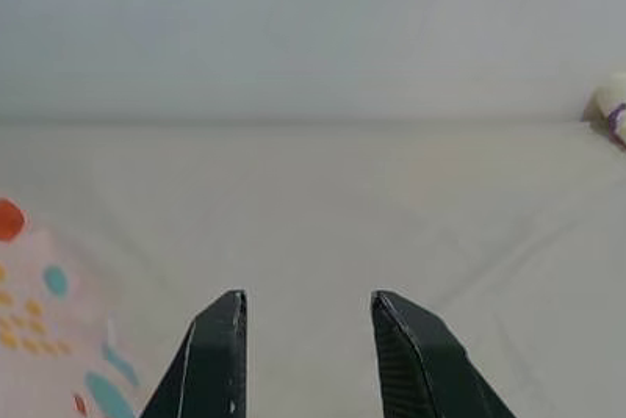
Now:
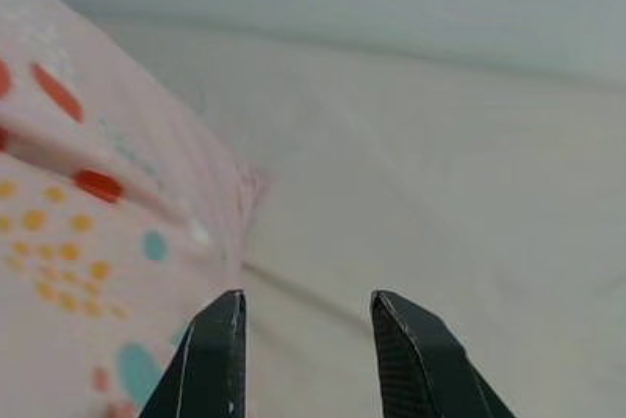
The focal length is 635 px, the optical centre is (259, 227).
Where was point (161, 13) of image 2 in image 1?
out of view
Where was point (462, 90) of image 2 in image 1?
[261, 146]
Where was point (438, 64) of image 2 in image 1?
[239, 122]
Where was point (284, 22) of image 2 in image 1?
[76, 100]
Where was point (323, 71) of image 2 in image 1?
[118, 146]
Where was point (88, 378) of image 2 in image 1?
moved
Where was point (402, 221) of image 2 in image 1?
[184, 302]
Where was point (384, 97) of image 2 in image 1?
[180, 166]
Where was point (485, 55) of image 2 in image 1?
[284, 107]
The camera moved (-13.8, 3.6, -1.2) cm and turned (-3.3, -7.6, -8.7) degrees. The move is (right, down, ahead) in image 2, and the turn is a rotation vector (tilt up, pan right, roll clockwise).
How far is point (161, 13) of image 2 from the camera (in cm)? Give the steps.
Same point in image 1: out of view, so can't triangulate
Depth by eye ≈ 91.3 cm
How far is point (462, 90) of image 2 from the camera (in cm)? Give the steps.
Same point in image 1: (261, 146)
Lens distortion: small
Without the rotation = (261, 146) rotated by (3.3, 7.6, 8.7) degrees = (361, 115)
Shift in x = 361 - 462 = -101 px
Pixels from centre = 361 - 259 = 102 px
Depth = (focal length · move right - pixels from centre · move ahead) / shift = (635 · (-13.8) - 102 · (-1.2)) / (-101) = (-8763 - (-122.4)) / (-101) = -8640.6 / (-101) = 85.6 cm
